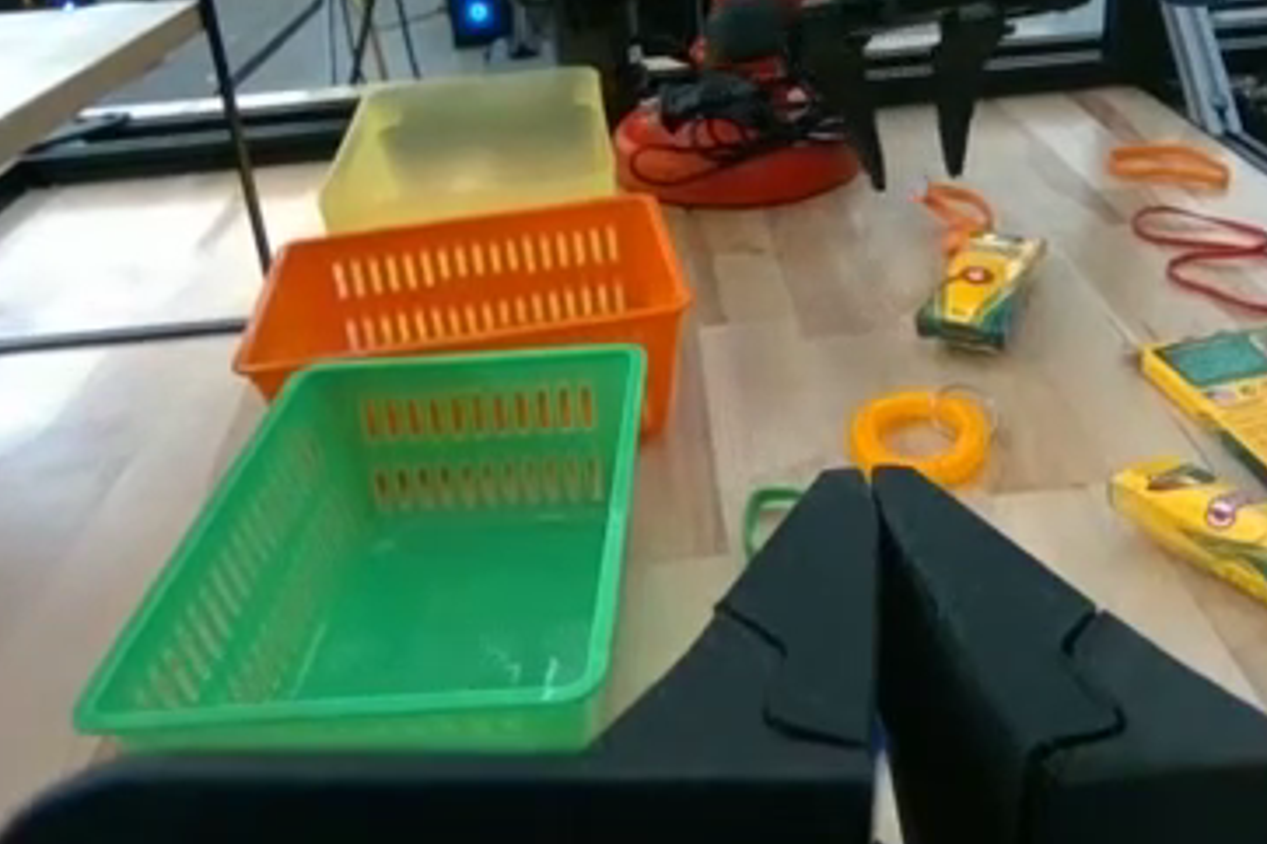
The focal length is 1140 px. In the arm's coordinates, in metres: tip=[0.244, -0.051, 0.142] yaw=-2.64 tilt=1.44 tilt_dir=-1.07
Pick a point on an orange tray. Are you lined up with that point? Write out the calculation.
Orange tray: at (561, 271)
Going straight down, the gripper lands: below the picture
Offset right in the picture ≈ -0.105 m
Offset up in the picture ≈ 0.345 m
Picture right, in the arm's axes = (cos(yaw), sin(yaw)) = (cos(-2.64), sin(-2.64)) = (-0.877, -0.481)
Picture up, in the arm's axes = (-sin(yaw), cos(yaw)) = (0.481, -0.877)
Move = offset right × picture right + offset up × picture up = -0.105 × (-0.877, -0.481) + 0.345 × (0.481, -0.877) = (0.258, -0.252) m
Target = tip + move = (0.244, -0.051) + (0.258, -0.252) = (0.502, -0.303) m
Length of the move = √(0.258² + (-0.252)²) = 0.361 m
Lined up (within 0.02 m)? 0.361 ≥ 0.02, so no
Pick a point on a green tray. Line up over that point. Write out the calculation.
Green tray: at (383, 604)
Going straight down, the gripper lands: below the picture
Offset right in the picture ≈ -0.138 m
Offset up in the picture ≈ 0.177 m
Picture right, in the arm's axes = (cos(yaw), sin(yaw)) = (cos(-2.64), sin(-2.64)) = (-0.877, -0.481)
Picture up, in the arm's axes = (-sin(yaw), cos(yaw)) = (0.481, -0.877)
Move = offset right × picture right + offset up × picture up = -0.138 × (-0.877, -0.481) + 0.177 × (0.481, -0.877) = (0.206, -0.089) m
Target = tip + move = (0.244, -0.051) + (0.206, -0.089) = (0.450, -0.140) m
Length of the move = √(0.206² + (-0.089)²) = 0.224 m
Lined up to begin with (within 0.02 m)? 0.224 ≥ 0.02, so no
